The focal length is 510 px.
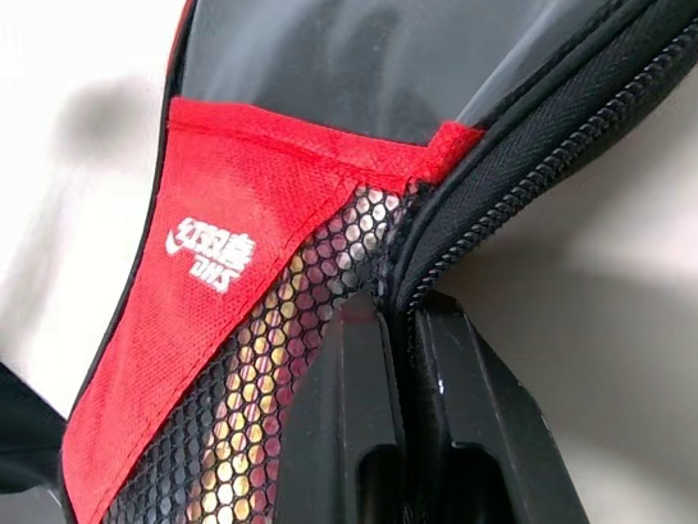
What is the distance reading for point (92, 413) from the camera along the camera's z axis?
0.468 feet

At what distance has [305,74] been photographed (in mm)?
126

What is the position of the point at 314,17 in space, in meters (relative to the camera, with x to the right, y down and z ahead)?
(-0.009, -0.061, 0.126)

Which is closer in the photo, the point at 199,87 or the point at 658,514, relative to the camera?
the point at 658,514

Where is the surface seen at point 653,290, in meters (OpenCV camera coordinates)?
(0.056, 0.005, 0.094)

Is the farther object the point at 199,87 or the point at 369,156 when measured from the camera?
the point at 199,87

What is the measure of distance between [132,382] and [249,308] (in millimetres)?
47

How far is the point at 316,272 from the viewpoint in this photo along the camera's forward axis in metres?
0.10

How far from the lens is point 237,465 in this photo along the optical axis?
101 millimetres

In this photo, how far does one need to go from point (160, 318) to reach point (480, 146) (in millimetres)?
93

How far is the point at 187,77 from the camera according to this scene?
0.524 feet

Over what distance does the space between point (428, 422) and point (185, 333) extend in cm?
7.2

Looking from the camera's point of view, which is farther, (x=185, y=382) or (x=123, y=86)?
(x=123, y=86)

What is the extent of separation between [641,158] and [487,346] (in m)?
0.06

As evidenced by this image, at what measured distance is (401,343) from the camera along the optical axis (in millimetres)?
84

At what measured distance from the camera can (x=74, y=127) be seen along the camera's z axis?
0.27 m

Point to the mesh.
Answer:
(247,466)

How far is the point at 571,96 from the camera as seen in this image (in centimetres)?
6.8
